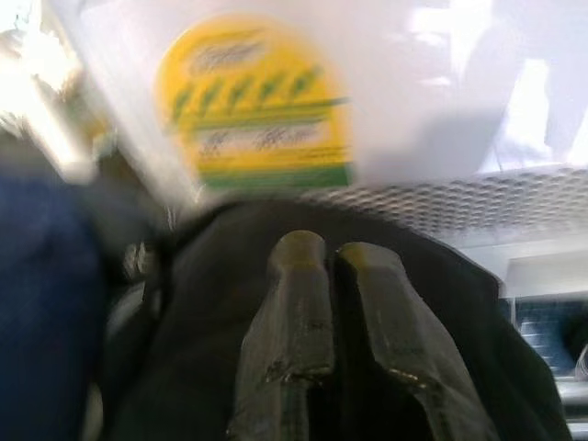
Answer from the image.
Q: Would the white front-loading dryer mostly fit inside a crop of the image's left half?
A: no
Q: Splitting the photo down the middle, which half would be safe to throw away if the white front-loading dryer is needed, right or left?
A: left
